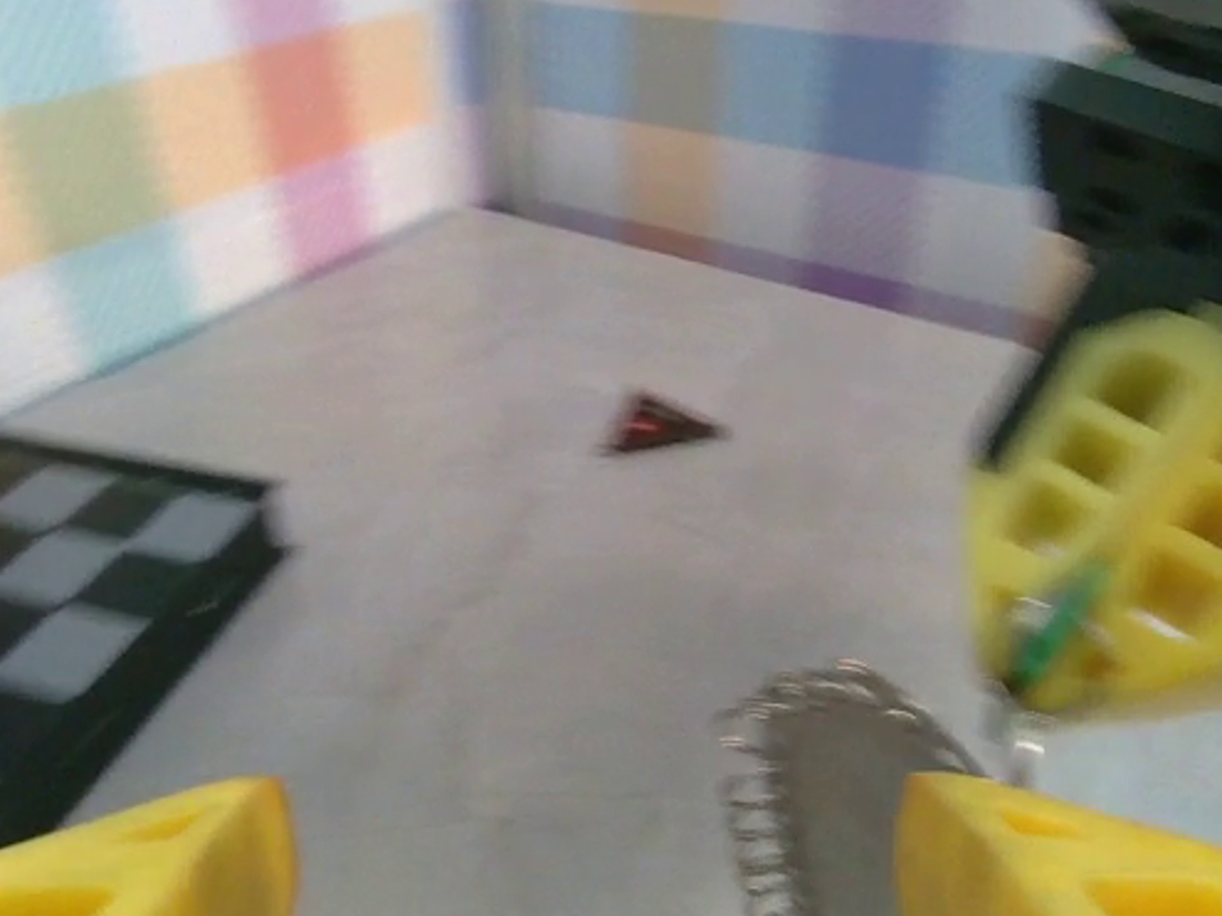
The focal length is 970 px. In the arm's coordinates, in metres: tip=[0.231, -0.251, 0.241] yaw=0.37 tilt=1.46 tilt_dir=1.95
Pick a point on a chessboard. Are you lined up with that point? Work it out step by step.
Chessboard: pixel (11, 606)
Going straight down, the gripper lands: below the picture
Error right in the picture ≈ -0.237 m
Error up in the picture ≈ 0.239 m
Picture right, in the arm's axes = (cos(yaw), sin(yaw)) = (cos(0.37), sin(0.37)) = (0.932, 0.362)
Picture up, in the arm's axes = (-sin(yaw), cos(yaw)) = (-0.362, 0.932)
Move = error right · picture right + error up · picture up = -0.237 · (0.932, 0.362) + 0.239 · (-0.362, 0.932) = (-0.307, 0.137) m
Goal = tip + move = (0.231, -0.251) + (-0.307, 0.137) = (-0.076, -0.114) m
Distance to move = √((-0.307)² + 0.137²) = 0.336 m
Lined up (within 0.02 m)? 0.336 ≥ 0.02, so no
